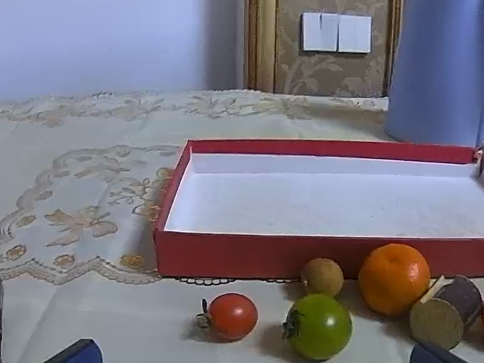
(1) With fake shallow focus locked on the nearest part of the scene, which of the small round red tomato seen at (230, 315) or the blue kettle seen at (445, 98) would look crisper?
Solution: The small round red tomato.
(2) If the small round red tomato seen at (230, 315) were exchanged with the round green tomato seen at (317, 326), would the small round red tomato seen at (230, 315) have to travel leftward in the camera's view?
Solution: No.
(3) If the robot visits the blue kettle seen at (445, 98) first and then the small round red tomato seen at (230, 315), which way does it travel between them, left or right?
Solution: Left.
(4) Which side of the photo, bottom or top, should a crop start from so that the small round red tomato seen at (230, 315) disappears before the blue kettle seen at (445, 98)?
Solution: Bottom.
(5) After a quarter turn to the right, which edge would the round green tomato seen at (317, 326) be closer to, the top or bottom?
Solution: Bottom.
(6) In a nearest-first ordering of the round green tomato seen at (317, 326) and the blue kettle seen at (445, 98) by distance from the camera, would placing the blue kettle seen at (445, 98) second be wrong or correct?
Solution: Correct.
